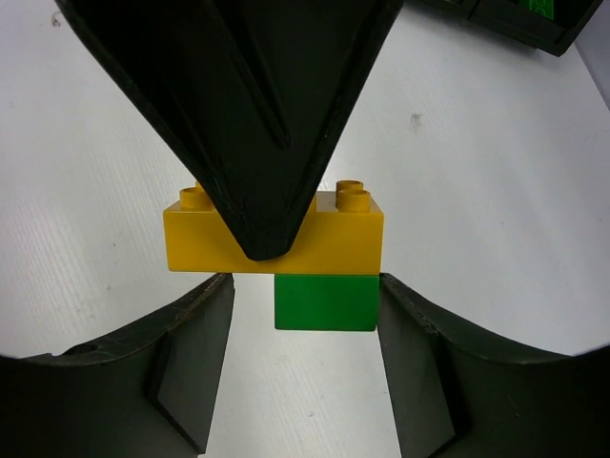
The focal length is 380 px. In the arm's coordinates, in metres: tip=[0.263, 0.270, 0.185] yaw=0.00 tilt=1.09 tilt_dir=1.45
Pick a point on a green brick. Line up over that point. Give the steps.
Green brick: pixel (312, 302)
Going straight down, the gripper lands at: (301, 280)
Error right in the image ≈ -0.004 m
Error up in the image ≈ -0.010 m
Image right, in the arm's axes = (cos(yaw), sin(yaw)) = (cos(0.00), sin(0.00)) = (1.000, 0.000)
Image up, in the arm's axes = (-sin(yaw), cos(yaw)) = (0.000, 1.000)
Move = error right · image right + error up · image up = -0.004 · (1.000, 0.000) + (-0.010) · (0.000, 1.000) = (-0.004, -0.010) m
Target = tip + move = (0.263, 0.270) + (-0.004, -0.010) = (0.259, 0.260) m
Length of the move = √((-0.004)² + (-0.010)²) = 0.011 m
Already lined up (within 0.02 m)? 0.011 < 0.02, so yes
